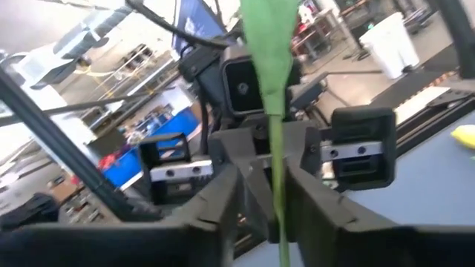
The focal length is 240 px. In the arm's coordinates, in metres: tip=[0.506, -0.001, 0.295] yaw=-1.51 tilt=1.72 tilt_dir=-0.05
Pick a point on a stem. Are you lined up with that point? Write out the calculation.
Stem: at (276, 118)
Spot straight below the gripper: (278, 194)
Offset right in the picture ≈ 0.020 m
Offset up in the picture ≈ -0.007 m (as if seen from straight overhead; perspective puts the point's pixel above the landing spot)
Picture right, in the arm's axes = (cos(yaw), sin(yaw)) = (cos(-1.51), sin(-1.51)) = (0.061, -0.998)
Picture up, in the arm's axes = (-sin(yaw), cos(yaw)) = (0.998, 0.061)
Move = offset right · picture right + offset up · picture up = 0.020 · (0.061, -0.998) + (-0.007) · (0.998, 0.061) = (-0.006, -0.020) m
Goal = tip + move = (0.506, -0.001) + (-0.006, -0.020) = (0.500, -0.021) m
Distance to move = √((-0.006)² + (-0.020)²) = 0.021 m
Lined up (within 0.02 m)? 0.021 ≥ 0.02, so no
